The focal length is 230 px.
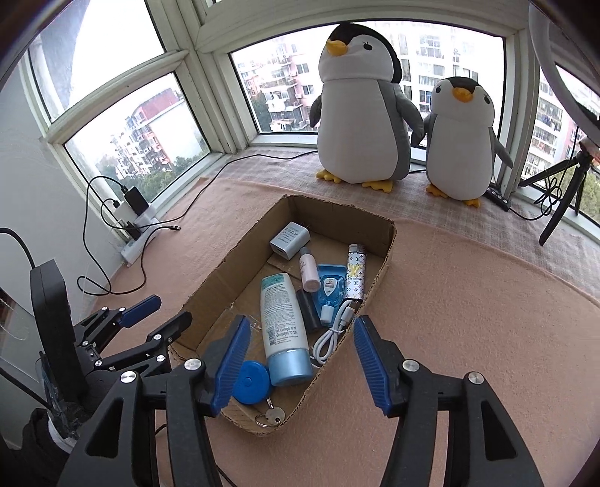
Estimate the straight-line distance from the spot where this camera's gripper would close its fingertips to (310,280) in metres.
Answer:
0.128

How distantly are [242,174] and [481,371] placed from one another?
1.989 feet

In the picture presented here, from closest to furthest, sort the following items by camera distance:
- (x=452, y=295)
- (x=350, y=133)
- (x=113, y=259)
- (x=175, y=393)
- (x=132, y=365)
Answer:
(x=175, y=393)
(x=132, y=365)
(x=452, y=295)
(x=350, y=133)
(x=113, y=259)

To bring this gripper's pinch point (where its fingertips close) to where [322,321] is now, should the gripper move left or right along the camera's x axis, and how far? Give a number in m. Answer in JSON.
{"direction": "right", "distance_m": 0.022}

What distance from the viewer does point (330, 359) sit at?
0.585 feet

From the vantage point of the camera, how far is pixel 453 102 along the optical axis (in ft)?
0.711

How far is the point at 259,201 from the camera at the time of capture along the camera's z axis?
44.0cm

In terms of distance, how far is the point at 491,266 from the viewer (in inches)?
9.61

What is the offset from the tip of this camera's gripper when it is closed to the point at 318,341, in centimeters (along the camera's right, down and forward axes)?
(1.8, 5.1, 10.9)

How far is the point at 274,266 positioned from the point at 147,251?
33.8 cm

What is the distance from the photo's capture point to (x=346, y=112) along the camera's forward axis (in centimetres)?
31.3

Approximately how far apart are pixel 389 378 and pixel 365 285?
0.207 m

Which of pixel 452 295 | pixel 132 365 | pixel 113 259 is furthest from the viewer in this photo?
pixel 113 259

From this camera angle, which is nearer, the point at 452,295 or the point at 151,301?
the point at 151,301

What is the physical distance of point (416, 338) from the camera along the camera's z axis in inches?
8.85

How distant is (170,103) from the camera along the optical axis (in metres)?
0.458

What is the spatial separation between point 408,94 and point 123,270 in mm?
716

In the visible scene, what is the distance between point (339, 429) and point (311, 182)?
0.417 metres

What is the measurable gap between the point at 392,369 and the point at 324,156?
402 millimetres

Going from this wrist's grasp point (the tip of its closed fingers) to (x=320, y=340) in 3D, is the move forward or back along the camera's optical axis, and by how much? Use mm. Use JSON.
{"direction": "forward", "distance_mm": 109}

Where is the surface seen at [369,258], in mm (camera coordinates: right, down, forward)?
(90, -2, 298)

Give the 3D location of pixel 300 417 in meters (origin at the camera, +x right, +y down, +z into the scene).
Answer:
(0.000, 0.165, 0.203)

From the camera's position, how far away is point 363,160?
0.360m

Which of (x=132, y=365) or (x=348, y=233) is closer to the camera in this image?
(x=132, y=365)

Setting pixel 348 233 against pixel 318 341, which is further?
pixel 348 233

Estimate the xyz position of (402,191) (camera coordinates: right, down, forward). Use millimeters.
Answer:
(181, -121, 373)

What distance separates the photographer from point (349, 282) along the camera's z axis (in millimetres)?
267
